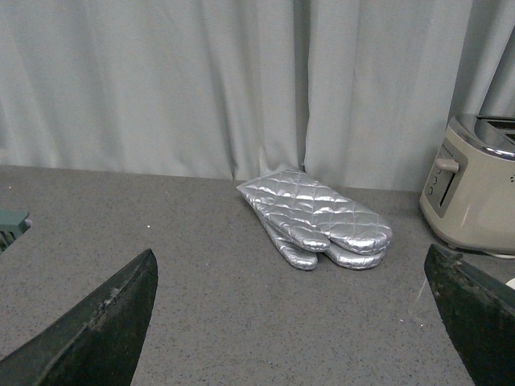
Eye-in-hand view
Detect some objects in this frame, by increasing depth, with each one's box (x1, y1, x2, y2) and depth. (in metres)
1. beige toaster: [420, 114, 515, 257]; 0.480 m
2. silver quilted oven mitt: [237, 169, 392, 269]; 0.548 m

